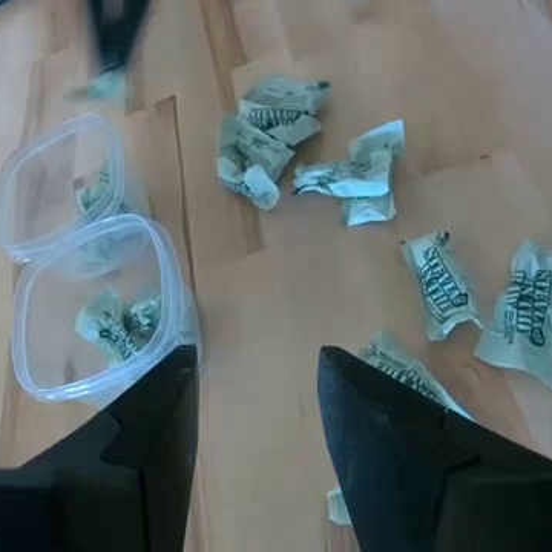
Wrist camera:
Is the packet at 519,345 still farther away than 4 centimetres along the line the tool tip is pointing? Yes or no? Answer: Yes.
Quick one: lateral offset from the jaws to the packet at 519,345? Answer: Right by 11.1 centimetres.
